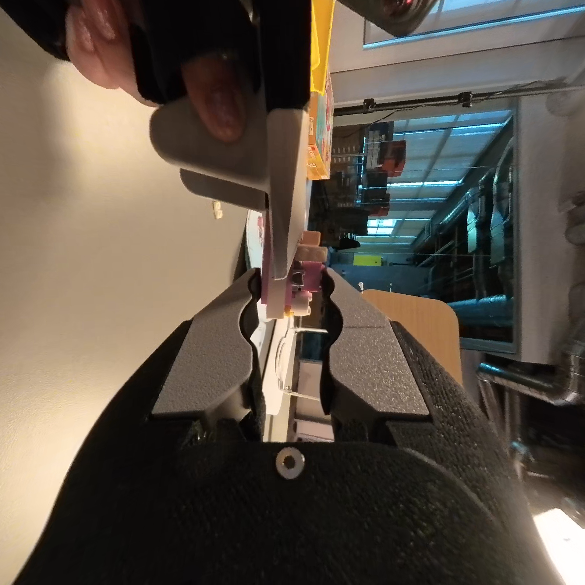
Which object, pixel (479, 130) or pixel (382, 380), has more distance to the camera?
pixel (479, 130)
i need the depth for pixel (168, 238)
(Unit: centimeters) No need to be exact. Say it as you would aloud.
twenty centimetres
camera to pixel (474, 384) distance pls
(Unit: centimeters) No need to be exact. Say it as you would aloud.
three hundred forty-two centimetres
